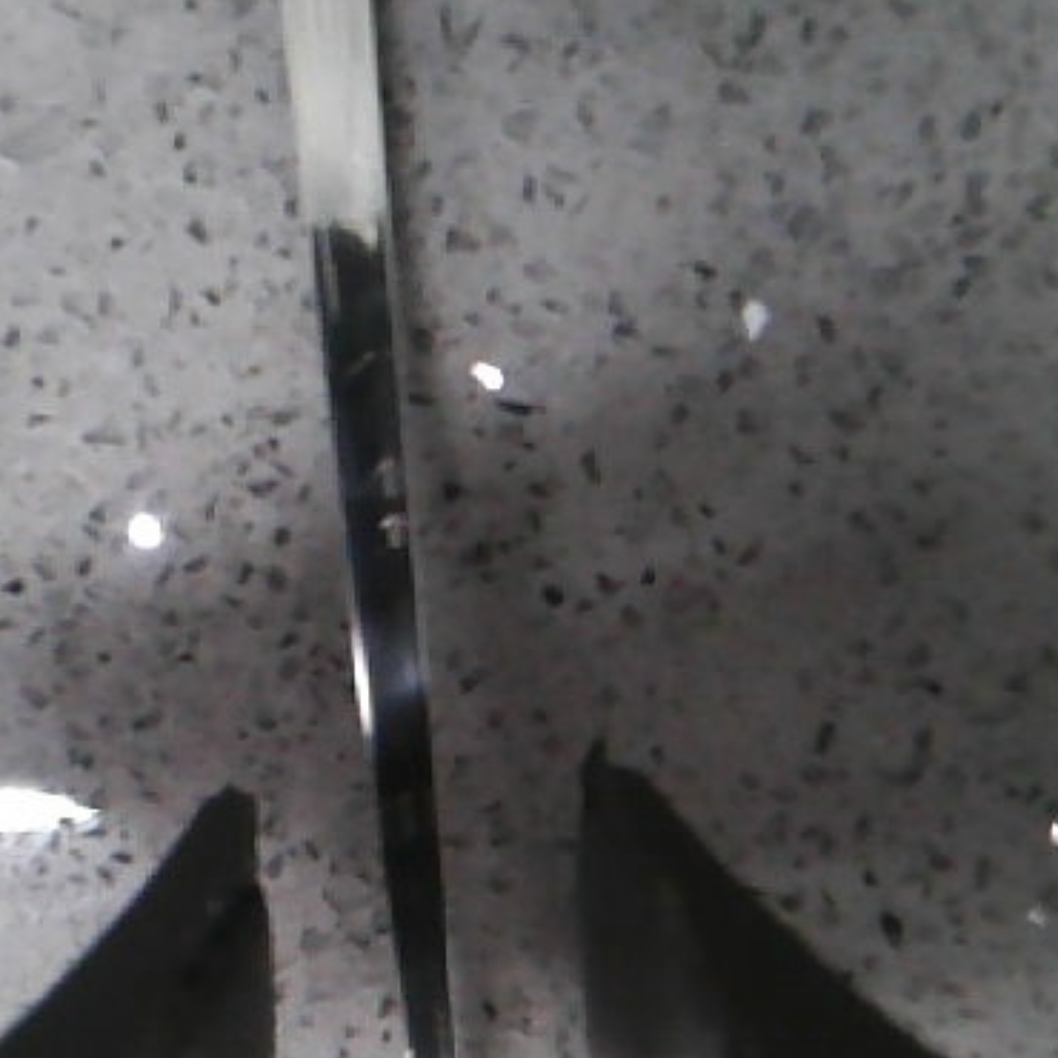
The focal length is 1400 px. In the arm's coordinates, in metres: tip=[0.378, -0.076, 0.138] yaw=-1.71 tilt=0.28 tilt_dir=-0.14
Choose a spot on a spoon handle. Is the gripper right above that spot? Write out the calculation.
Spoon handle: at (370, 521)
Spot straight below the gripper: (433, 797)
Error right in the picture ≈ -0.006 m
Error up in the picture ≈ 0.028 m
Picture right, in the arm's axes = (cos(yaw), sin(yaw)) = (cos(-1.71), sin(-1.71)) = (-0.139, -0.990)
Picture up, in the arm's axes = (-sin(yaw), cos(yaw)) = (0.990, -0.139)
Move = error right · picture right + error up · picture up = -0.006 · (-0.139, -0.990) + 0.028 · (0.990, -0.139) = (0.029, 0.002) m
New position = tip + move = (0.378, -0.076) + (0.029, 0.002) = (0.407, -0.074) m
Distance to move = √(0.029² + 0.002²) = 0.029 m
Lined up (within 0.02 m)? 0.029 ≥ 0.02, so no
